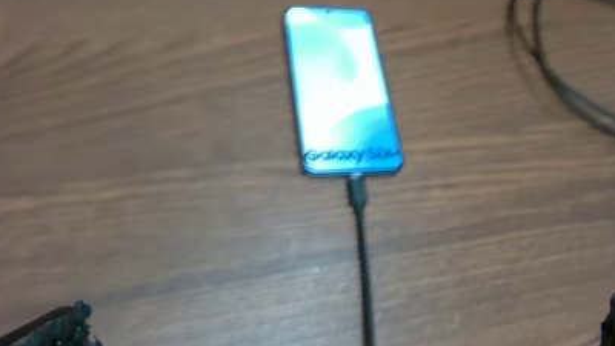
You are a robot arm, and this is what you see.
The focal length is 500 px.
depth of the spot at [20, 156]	13.0 inches
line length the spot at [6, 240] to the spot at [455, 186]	11.8 inches
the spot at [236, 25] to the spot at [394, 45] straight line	5.4 inches
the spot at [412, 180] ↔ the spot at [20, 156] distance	10.5 inches
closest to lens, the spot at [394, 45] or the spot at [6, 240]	The spot at [6, 240]
